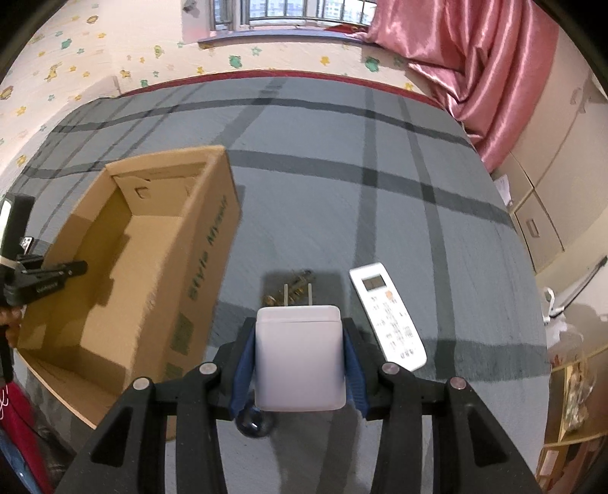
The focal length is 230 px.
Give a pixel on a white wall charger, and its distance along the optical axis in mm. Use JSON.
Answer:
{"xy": [300, 361], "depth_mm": 97}

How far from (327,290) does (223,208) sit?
0.154 meters

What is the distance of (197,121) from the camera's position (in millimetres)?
499

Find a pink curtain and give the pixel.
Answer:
[475,76]

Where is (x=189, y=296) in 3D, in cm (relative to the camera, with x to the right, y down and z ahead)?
(-9.6, 2.8, 18.6)

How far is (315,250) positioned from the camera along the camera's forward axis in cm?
30.0

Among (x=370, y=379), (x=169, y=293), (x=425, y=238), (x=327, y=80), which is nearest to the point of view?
(x=370, y=379)

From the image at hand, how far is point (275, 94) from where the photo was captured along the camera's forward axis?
57.2 centimetres

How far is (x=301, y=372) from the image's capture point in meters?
0.096

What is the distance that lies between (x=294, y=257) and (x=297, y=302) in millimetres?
60

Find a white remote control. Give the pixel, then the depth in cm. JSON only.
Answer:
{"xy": [388, 315], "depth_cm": 24.2}

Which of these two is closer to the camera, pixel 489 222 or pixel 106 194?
pixel 106 194

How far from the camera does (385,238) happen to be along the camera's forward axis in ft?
1.030

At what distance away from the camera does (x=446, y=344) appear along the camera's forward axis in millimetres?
232

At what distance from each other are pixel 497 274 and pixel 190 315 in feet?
1.417

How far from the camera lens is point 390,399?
66 mm

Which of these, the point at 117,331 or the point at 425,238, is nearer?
the point at 117,331

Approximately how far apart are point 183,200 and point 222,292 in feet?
0.503

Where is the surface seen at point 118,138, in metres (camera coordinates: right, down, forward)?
(-0.582, -0.404, 0.499)

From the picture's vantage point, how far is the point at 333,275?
0.927 feet
